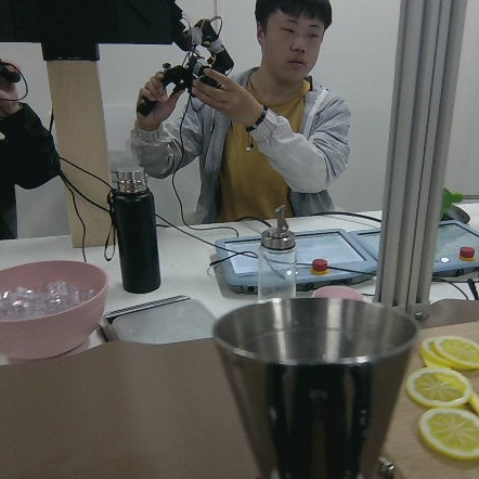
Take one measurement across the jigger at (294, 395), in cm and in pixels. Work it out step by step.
Physical size: about 6.1 cm
Edge pixels: (234, 395), (397, 395)
Apparent size = 397 - 234 = 163 px
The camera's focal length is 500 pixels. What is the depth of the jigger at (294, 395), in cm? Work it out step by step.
Depth = focal length * physical size / apparent size = 500 * 6.1 / 163 = 18.7 cm
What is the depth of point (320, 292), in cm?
75.1
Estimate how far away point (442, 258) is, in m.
1.009
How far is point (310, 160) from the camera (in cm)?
126.9
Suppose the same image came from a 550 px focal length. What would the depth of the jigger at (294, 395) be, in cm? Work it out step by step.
Depth = focal length * physical size / apparent size = 550 * 6.1 / 163 = 20.6 cm
